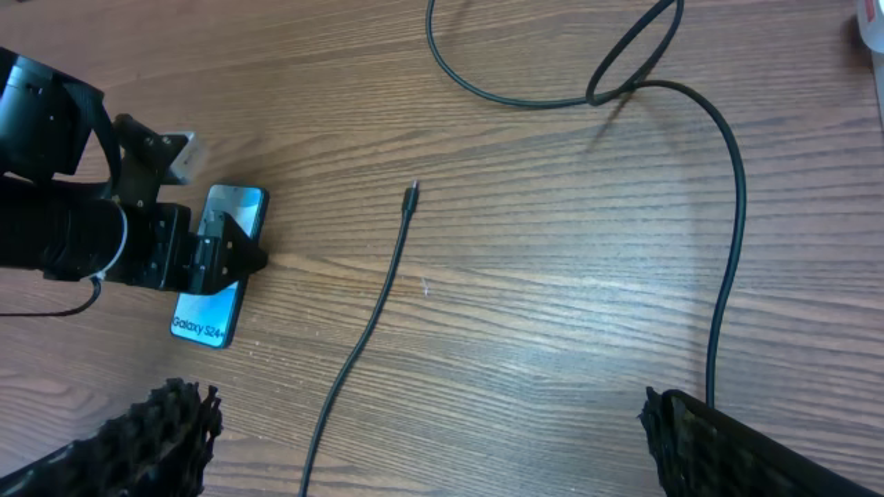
Query: Is the slim rectangular phone within a radius of 200 mm around the gripper fingertips? True or false?
Result: False.
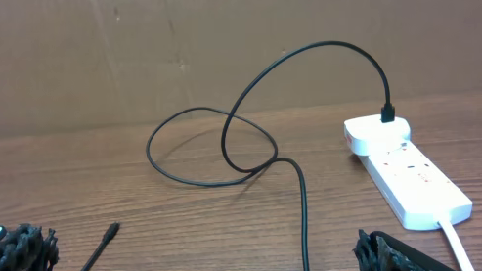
Query: Is the white power strip near column 430, row 203 within a radius of 200 mm around the gripper fingertips? True or false?
Result: False.
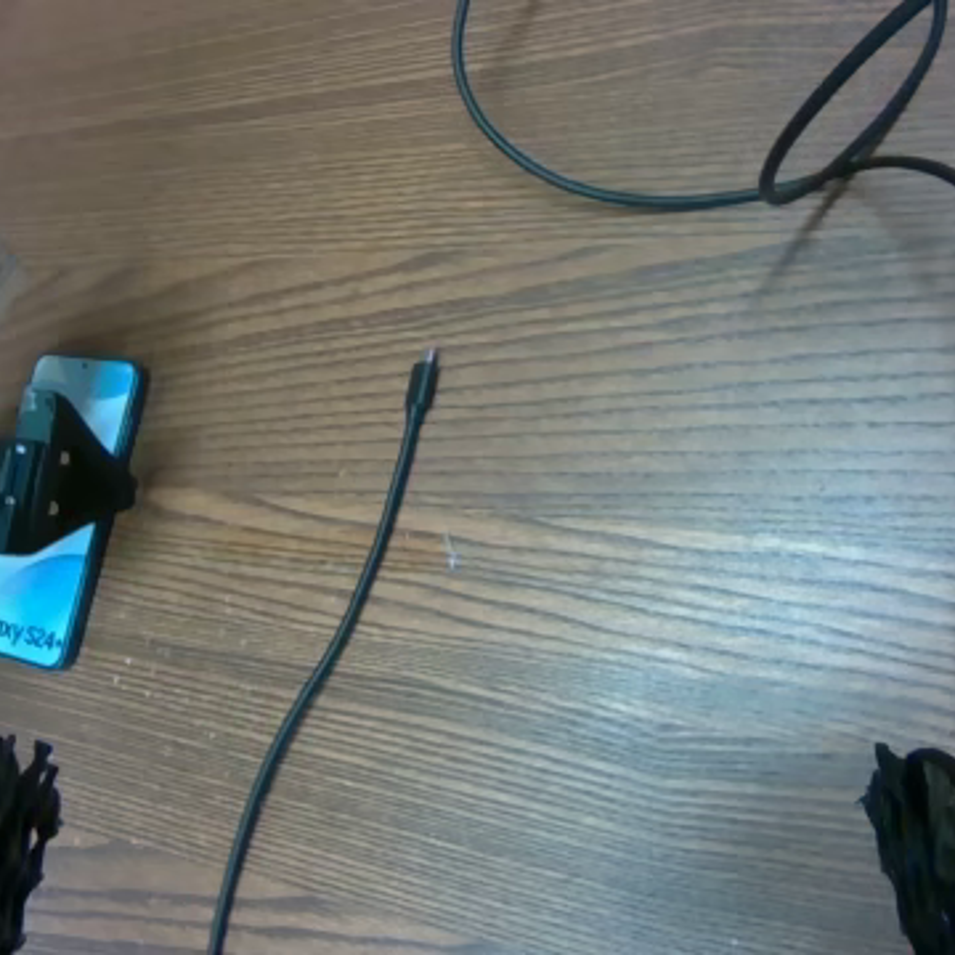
Query: Is the phone within a radius of 200 mm around the gripper fingertips? True or false?
Result: False.
